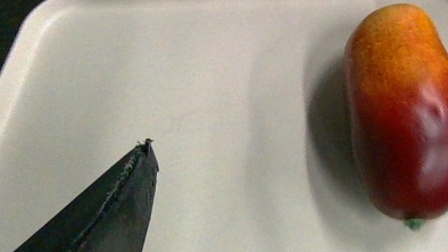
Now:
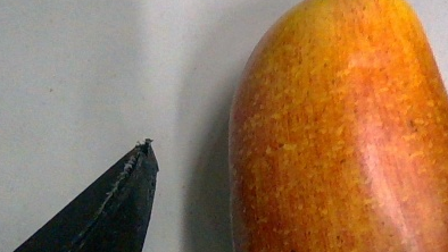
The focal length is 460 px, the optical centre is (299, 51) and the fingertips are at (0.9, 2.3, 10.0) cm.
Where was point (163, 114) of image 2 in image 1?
[297, 71]
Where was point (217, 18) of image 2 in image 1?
[327, 31]
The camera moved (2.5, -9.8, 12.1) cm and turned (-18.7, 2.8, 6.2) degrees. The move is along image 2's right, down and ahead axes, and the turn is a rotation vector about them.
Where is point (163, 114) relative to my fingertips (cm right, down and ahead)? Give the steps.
Match in image 1: (297, 71)
Lens distortion: small
Corrected for the turn = (297, 71) rotated by (18.7, -2.8, -6.2) degrees = (268, -81)
Parallax in y = -81 - 114 = -195 px
Pixels from centre = -81 - 51 = -132 px
Depth = (focal length * move down - pixels from centre * move ahead) / parallax = (460 * (-9.8) - (-132) * 12.1) / (-195) = (-4508 - (-1597.2)) / (-195) = -2910.8 / (-195) = 14.9 cm
Right of the camera = (x - centre x) * depth / focal length = (163 - 299) * 14.9 / 460 = -4.4 cm
Down from the camera = (y - centre y) * depth / focal length = (114 - 51) * 14.9 / 460 = 2.0 cm
Offset = (right, down, depth) - fingertips = (-4.4, 2.0, 14.9) - (0.9, 2.3, 10.0) = (-5.3, -0.3, 4.9) cm
Between the fingers? no
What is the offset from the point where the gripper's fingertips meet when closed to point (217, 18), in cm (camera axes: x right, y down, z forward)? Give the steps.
Match in image 1: (327, 31)
Lens distortion: small
Corrected for the turn = (327, 31) rotated by (18.7, -2.8, -6.2) degrees = (294, -129)
Parallax in y = -129 - 18 = -147 px
Pixels from centre = -129 - 51 = -180 px
Depth = (focal length * move down - pixels from centre * move ahead) / parallax = (460 * (-9.8) - (-180) * 12.1) / (-147) = (-4508 - (-2178)) / (-147) = -2330 / (-147) = 15.9 cm
Right of the camera = (x - centre x) * depth / focal length = (217 - 299) * 15.9 / 460 = -2.8 cm
Down from the camera = (y - centre y) * depth / focal length = (18 - 51) * 15.9 / 460 = -1.1 cm
Offset = (right, down, depth) - fingertips = (-2.8, -1.1, 15.9) - (0.9, 2.3, 10.0) = (-3.7, -3.4, 5.9) cm
Between the fingers? no
